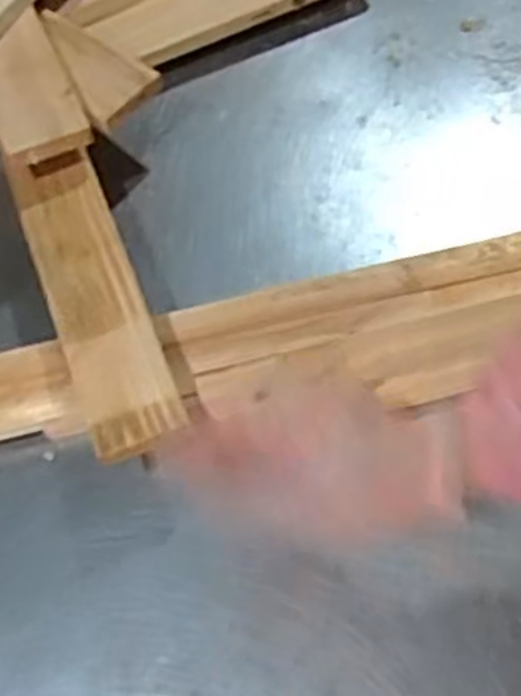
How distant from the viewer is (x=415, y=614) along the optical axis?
1.788 feet

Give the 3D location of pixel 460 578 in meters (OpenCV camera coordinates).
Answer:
(0.130, 0.150, 0.550)

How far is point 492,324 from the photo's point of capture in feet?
1.908

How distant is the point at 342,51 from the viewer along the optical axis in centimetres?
74.5

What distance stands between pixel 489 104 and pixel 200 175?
24.1cm

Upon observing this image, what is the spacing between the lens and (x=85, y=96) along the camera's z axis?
648mm

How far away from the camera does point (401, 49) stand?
0.740 metres

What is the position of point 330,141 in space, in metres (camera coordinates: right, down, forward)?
(0.057, -0.164, 0.701)

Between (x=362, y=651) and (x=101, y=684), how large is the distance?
0.540 ft

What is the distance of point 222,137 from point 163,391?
256 mm

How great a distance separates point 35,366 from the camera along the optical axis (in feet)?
1.975

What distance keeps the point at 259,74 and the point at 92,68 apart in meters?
0.146

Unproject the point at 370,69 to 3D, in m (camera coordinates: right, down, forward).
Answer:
(0.093, -0.231, 0.734)

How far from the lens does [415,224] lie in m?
0.663

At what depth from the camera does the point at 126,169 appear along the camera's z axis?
70.5cm

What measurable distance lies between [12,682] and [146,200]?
0.363 meters

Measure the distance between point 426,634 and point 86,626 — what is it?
0.713 ft

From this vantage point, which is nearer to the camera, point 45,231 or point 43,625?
point 43,625

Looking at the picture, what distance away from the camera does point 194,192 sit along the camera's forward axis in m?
0.690
